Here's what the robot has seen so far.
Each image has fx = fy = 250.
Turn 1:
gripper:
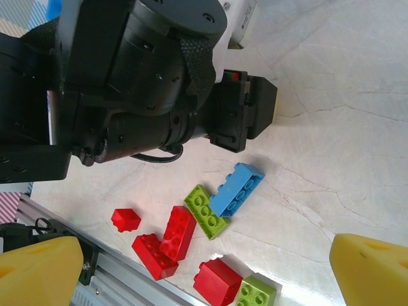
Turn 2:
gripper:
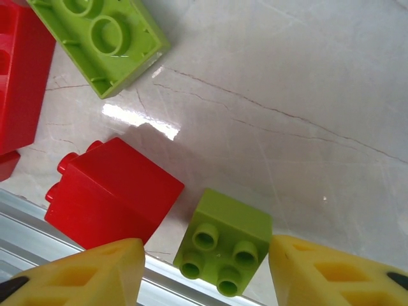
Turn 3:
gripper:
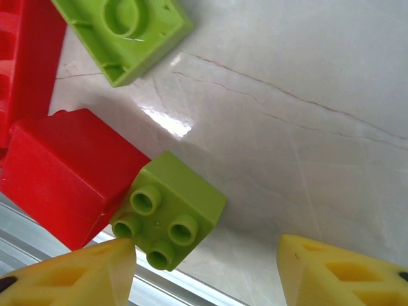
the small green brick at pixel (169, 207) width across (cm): 3.1
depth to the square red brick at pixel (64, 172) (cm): 7.9
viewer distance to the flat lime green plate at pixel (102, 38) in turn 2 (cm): 9.0
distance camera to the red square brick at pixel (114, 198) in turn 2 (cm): 8.6
